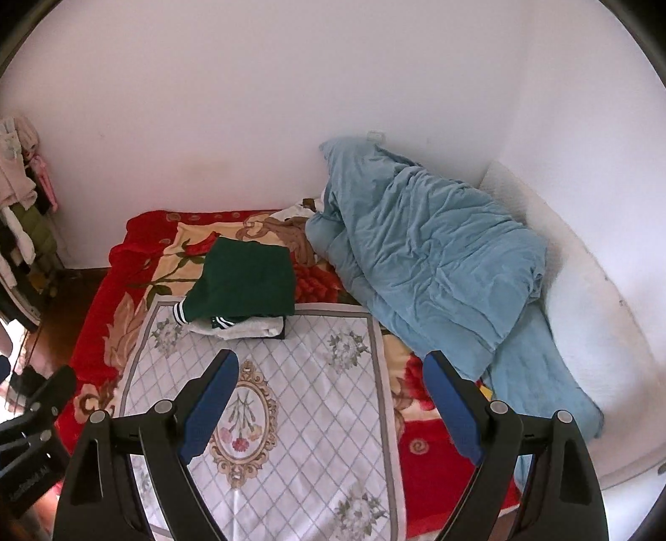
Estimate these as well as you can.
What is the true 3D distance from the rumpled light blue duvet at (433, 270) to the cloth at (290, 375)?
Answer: 53.6 centimetres
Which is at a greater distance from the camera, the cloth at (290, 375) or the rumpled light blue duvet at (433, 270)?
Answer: The rumpled light blue duvet
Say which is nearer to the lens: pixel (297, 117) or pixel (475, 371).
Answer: Pixel (475, 371)
